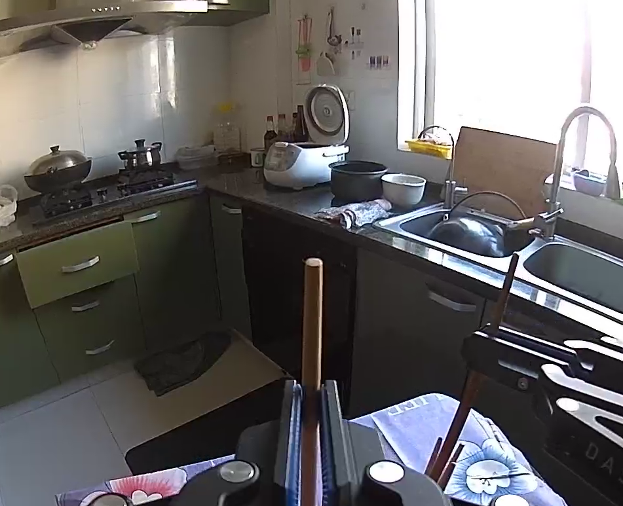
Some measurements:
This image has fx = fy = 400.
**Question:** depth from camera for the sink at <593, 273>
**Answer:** Roughly 3 ft from the viewpoint.

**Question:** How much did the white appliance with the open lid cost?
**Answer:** The photo can't tell that.

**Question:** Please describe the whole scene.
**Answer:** This is a kitchen with green cabinets, a dark countertop along two walls and a bright window above a sink. A stove with cookware stands on the left, and a white appliance with its lid open sits near the corner. In the foreground, black gripper jaws hold an upright wooden stick over a flowered cloth.

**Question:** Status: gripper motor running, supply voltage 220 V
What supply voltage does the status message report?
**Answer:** 220 V

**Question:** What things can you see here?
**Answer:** There are green cabinets, a stove with pans, a range hood, an open rice cooker, a dark pot, a white bowl, a sink with faucets, wooden sticks and a flowered cloth.

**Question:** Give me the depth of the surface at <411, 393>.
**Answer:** 4 ft.

